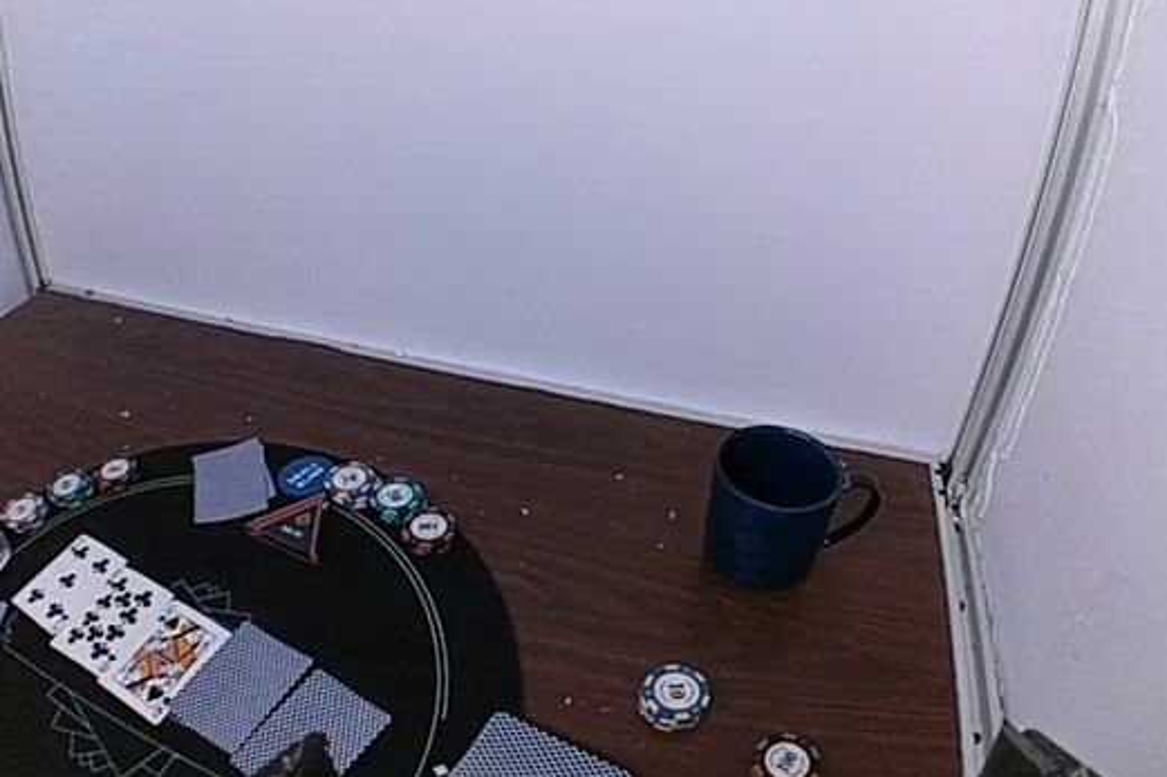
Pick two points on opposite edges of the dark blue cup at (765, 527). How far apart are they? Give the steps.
True size ≈ 11.3 cm
Endpoints: (731, 578), (822, 445)
Size in the image = √((822 − 731)² + (578 − 445)²) = 161 px
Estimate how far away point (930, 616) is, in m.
0.509
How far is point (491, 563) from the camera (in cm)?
51.8
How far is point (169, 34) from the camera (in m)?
0.616
